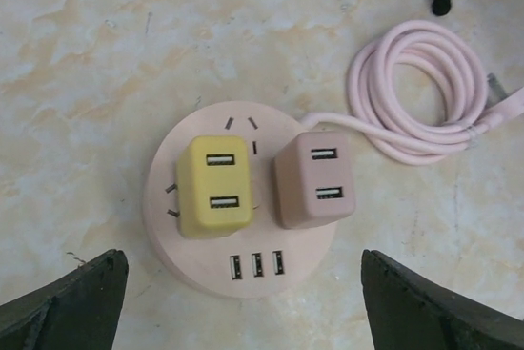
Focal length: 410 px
With y measured downward from the top of the image, whose center has the higher y number, the pink USB plug at pixel x=312, y=163 or the socket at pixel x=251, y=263?
Answer: The socket
Starting above the yellow plug at pixel x=211, y=173, does the gripper need to move right in the image to reach the pink USB plug at pixel x=312, y=163?
Answer: Yes
If you number the objects in this photo along a horizontal line so that the yellow plug at pixel x=211, y=173 gets a smaller number than the pink USB plug at pixel x=312, y=163, do you start counting from the left or right?
Answer: Left
